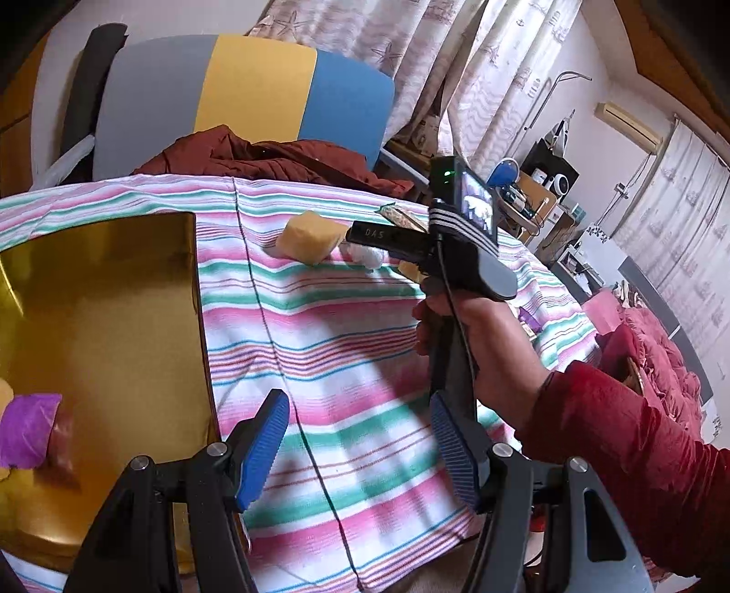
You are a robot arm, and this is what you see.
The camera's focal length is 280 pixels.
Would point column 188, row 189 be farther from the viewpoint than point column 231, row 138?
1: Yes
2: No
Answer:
2
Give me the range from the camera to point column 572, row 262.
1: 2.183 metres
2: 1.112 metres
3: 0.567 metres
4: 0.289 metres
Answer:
1
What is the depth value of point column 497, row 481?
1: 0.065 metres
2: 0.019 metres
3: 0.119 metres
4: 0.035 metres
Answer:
1
